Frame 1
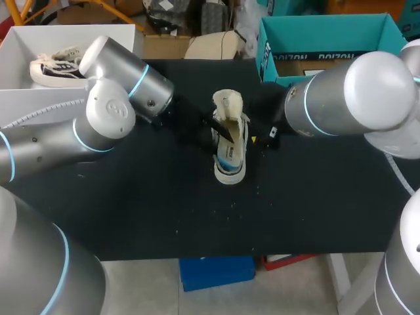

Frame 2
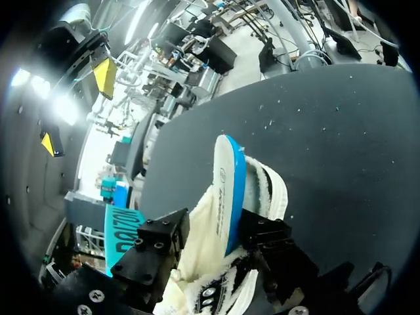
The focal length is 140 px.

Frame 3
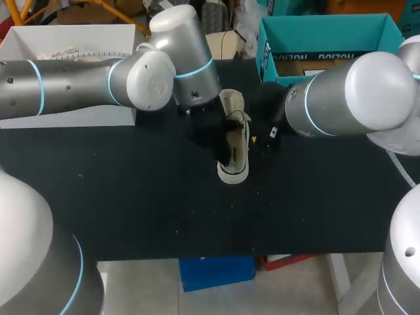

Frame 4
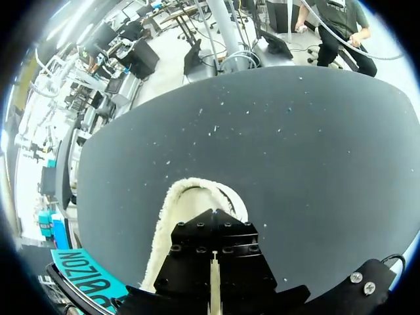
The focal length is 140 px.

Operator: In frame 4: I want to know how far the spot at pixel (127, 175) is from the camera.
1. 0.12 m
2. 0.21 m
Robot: 2. 0.21 m
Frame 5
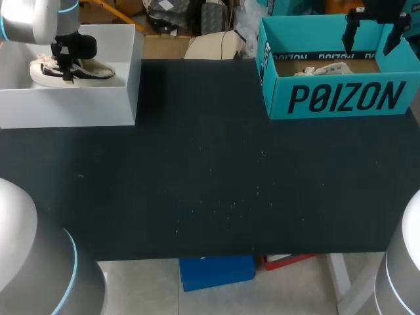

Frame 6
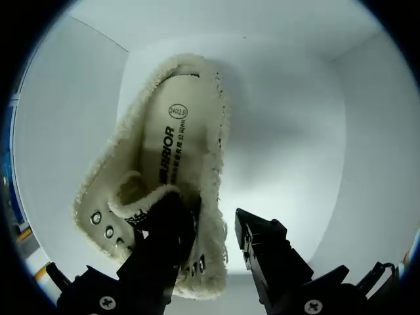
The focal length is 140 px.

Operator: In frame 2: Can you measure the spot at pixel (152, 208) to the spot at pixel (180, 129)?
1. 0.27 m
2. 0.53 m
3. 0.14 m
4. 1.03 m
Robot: 1. 0.27 m
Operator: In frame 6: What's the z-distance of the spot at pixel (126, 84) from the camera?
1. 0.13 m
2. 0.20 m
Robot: 1. 0.13 m
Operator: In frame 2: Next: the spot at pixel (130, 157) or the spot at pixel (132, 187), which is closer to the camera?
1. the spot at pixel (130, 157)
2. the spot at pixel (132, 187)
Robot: 2. the spot at pixel (132, 187)
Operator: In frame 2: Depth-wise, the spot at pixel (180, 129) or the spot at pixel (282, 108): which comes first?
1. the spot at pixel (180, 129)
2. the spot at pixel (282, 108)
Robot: 2. the spot at pixel (282, 108)
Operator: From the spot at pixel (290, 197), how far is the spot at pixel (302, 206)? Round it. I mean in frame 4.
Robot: 0.02 m
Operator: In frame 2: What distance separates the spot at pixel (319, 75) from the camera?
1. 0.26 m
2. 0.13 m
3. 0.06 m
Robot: 2. 0.13 m
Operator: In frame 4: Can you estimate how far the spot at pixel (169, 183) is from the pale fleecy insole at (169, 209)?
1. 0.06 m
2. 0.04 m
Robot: 1. 0.06 m
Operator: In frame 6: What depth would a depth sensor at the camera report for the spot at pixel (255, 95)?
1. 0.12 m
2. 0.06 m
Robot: 1. 0.12 m
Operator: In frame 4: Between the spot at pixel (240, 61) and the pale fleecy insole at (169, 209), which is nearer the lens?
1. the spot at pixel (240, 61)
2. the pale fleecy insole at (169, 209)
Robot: 2. the pale fleecy insole at (169, 209)
